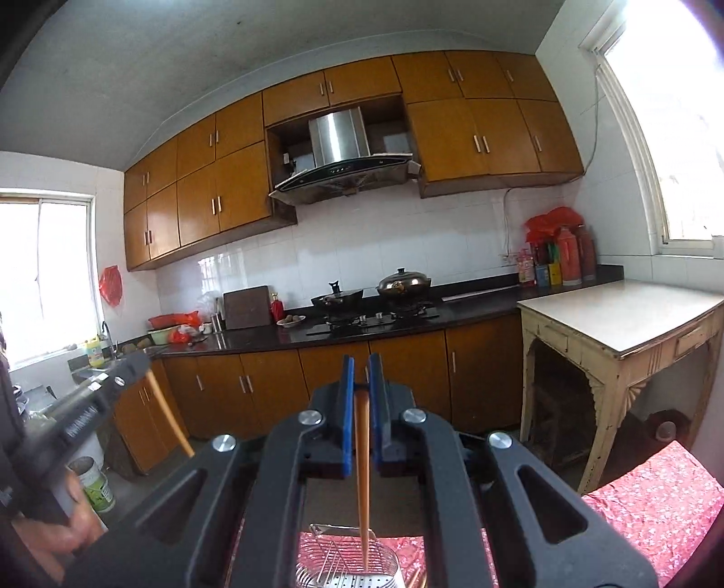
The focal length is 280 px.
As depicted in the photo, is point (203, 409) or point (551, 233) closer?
point (551, 233)

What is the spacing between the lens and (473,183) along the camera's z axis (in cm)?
148.5

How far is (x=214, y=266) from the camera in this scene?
6.784 feet

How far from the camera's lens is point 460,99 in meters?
1.289

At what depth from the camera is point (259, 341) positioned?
1.553 m

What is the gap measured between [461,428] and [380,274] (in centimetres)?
110.1

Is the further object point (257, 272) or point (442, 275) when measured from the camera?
point (257, 272)

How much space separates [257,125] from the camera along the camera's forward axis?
4.899 ft

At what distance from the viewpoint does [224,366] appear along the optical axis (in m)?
1.491

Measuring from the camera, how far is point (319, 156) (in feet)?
5.028

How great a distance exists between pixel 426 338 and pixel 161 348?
1.958 metres

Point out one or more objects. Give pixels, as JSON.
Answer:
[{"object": "utensil basket", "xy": [348, 565]}, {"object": "cream side table", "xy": [623, 311]}]

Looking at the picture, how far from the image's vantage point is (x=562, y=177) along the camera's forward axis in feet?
4.505

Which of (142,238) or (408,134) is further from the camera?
(142,238)

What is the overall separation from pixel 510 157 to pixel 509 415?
1471 millimetres

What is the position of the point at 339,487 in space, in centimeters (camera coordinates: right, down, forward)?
(-11.2, 98.4, 117.1)

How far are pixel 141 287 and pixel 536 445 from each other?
3191 mm

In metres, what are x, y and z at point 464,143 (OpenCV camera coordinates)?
(0.588, -0.858, 1.328)
